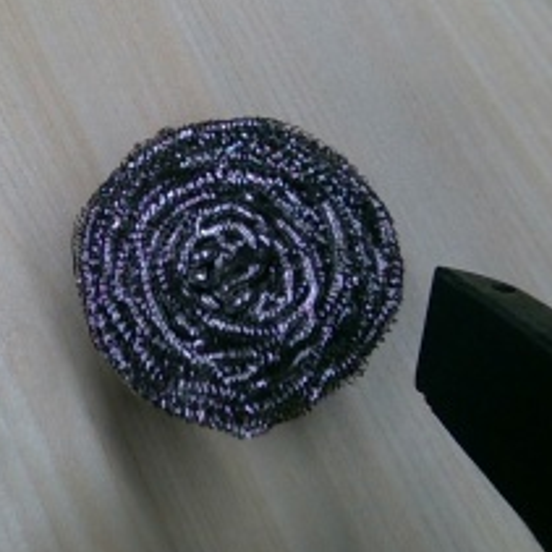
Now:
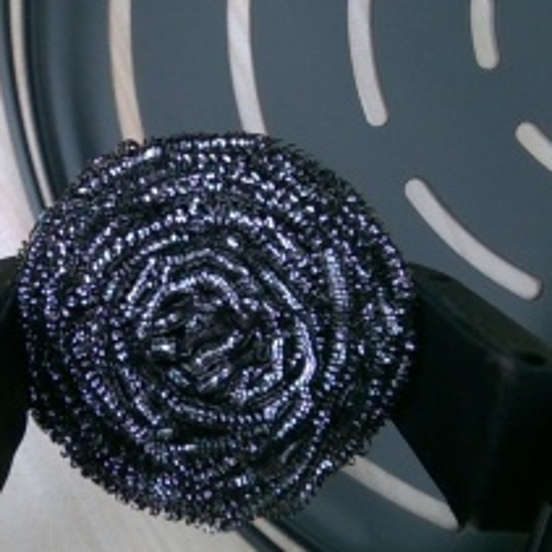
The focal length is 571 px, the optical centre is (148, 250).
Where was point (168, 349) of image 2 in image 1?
moved
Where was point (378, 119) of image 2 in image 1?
out of view
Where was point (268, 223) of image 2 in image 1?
moved
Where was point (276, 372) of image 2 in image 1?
moved
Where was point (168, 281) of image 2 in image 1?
moved
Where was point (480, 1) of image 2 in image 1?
out of view
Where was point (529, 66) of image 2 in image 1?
out of view
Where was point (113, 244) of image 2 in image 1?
moved
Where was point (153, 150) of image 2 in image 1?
on the gripper
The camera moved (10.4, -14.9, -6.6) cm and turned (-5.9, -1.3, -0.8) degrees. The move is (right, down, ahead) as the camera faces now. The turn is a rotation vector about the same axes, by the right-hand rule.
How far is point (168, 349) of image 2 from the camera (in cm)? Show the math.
Same point in image 1: it moved, so can't triangulate
Depth by eye: about 7.0 cm
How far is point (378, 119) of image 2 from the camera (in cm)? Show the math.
Same point in image 1: out of view, so can't triangulate
Depth by eye: about 18.9 cm
